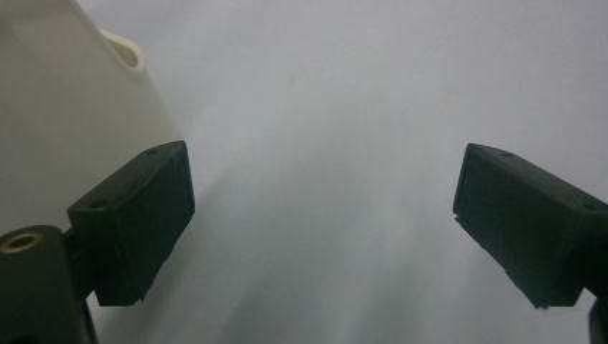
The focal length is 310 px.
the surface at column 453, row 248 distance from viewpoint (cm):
12
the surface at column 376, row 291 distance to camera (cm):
12
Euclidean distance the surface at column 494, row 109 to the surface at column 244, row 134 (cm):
13
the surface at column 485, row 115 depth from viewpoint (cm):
16
